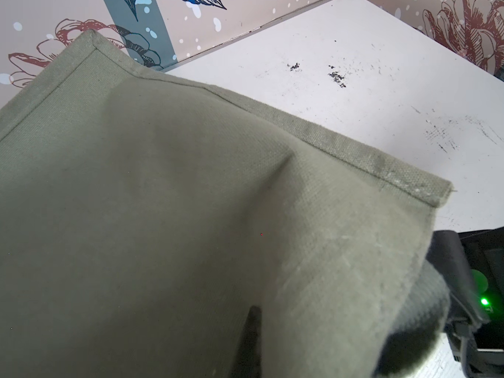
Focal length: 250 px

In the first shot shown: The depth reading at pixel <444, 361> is 11 in.
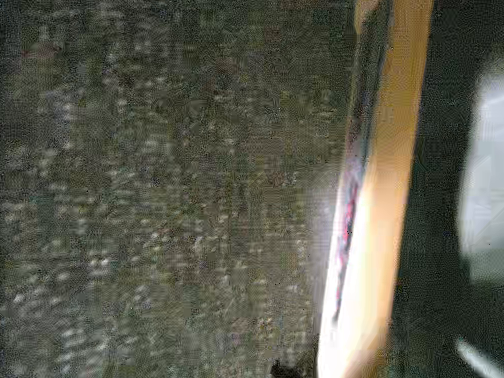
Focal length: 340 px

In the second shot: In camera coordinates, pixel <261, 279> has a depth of 4 in.
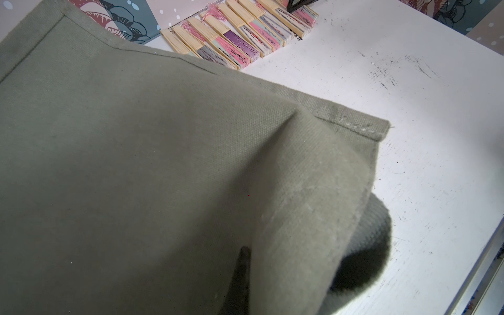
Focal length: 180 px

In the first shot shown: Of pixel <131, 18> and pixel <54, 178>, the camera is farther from pixel <131, 18>.
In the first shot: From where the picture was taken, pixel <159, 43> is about 20 in away.
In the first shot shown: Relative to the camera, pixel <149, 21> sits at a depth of 18 in.
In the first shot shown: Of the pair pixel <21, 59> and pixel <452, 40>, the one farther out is pixel <452, 40>.
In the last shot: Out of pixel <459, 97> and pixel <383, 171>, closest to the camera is pixel <383, 171>.
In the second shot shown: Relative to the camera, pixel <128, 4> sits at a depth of 4 in.
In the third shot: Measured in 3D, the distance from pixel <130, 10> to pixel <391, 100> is 23 in.
